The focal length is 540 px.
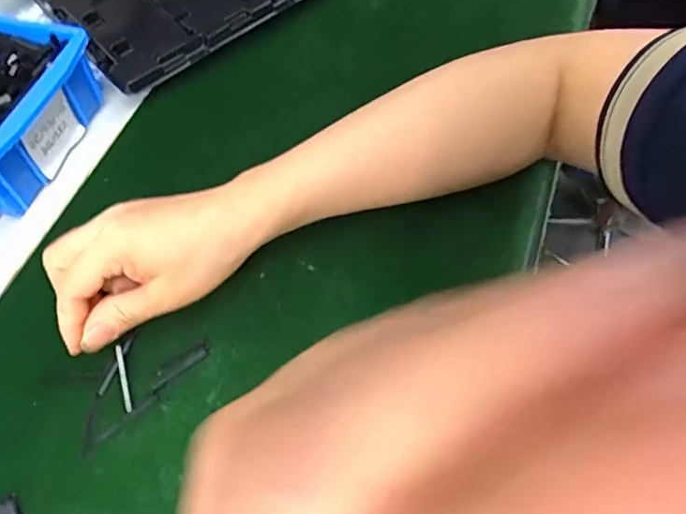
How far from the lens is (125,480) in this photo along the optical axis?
0.906 feet

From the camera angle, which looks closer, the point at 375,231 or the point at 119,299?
the point at 119,299

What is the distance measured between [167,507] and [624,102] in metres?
0.31

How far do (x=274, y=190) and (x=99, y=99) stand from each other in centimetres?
19.6

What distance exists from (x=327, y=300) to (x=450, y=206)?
100 mm

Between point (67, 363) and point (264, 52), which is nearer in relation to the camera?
point (67, 363)

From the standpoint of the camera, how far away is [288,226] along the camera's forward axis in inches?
12.25

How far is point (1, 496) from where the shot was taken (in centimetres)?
26.9

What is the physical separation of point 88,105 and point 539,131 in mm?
318

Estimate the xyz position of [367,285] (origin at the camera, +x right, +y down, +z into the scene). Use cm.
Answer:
(1.4, 1.7, 34.3)

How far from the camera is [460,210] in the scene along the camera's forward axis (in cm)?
35.8

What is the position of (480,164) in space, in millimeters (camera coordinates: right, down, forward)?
(83, -58, 339)

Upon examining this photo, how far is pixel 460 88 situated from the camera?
1.095 feet

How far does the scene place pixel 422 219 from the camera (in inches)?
13.94

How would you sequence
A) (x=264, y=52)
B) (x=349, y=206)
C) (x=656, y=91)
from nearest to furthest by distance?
(x=656, y=91) < (x=349, y=206) < (x=264, y=52)

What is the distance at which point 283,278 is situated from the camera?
33.3 centimetres

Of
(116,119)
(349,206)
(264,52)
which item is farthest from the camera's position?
(264,52)

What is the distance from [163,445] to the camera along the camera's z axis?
0.28 meters

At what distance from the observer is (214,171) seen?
638 millimetres

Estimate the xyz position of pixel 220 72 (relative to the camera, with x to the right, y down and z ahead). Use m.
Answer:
(-0.133, -0.202, 0.561)

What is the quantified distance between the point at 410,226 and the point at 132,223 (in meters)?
0.17

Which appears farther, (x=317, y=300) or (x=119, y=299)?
(x=317, y=300)

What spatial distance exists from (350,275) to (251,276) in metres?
0.06
